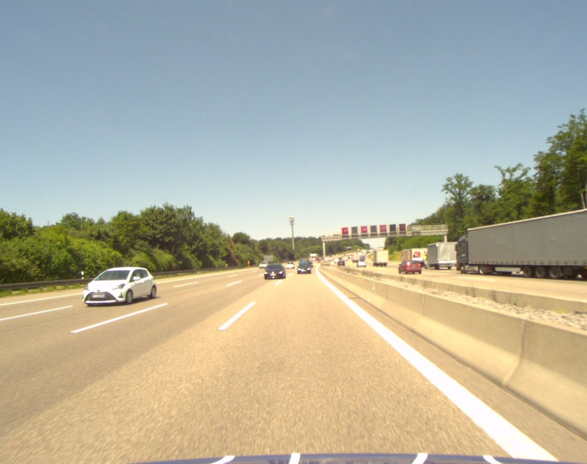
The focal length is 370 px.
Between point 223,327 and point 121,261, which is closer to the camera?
point 223,327

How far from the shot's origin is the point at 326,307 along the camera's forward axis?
13177mm

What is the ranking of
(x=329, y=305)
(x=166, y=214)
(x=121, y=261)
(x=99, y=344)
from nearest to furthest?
(x=99, y=344), (x=329, y=305), (x=121, y=261), (x=166, y=214)

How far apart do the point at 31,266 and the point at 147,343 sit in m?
29.6

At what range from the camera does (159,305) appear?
15226 millimetres

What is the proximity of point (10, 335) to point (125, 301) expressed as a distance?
5366 mm

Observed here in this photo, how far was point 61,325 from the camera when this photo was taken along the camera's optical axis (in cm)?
1066

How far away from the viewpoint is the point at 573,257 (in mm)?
21756

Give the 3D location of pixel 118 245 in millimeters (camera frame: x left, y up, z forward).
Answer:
(22922, -1932, 49092)

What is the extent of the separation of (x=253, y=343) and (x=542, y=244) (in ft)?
78.7

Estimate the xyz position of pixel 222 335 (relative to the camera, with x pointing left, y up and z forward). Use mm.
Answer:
(1685, -2448, 8635)

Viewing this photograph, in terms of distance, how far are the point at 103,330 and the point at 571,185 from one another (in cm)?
8390

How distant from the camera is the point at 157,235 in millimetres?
70828

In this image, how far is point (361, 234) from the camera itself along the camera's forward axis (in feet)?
250

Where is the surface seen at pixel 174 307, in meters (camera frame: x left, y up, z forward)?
(4.66, -2.97, 14.44)

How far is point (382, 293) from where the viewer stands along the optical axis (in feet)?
37.4

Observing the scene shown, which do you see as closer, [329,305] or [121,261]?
[329,305]

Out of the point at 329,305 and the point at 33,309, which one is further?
the point at 33,309

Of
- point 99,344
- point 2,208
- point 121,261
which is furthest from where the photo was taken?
point 121,261

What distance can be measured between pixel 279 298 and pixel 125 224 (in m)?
45.5

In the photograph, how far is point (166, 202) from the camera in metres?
68.1

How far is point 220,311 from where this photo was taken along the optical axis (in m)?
12.9

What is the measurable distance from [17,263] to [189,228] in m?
50.8
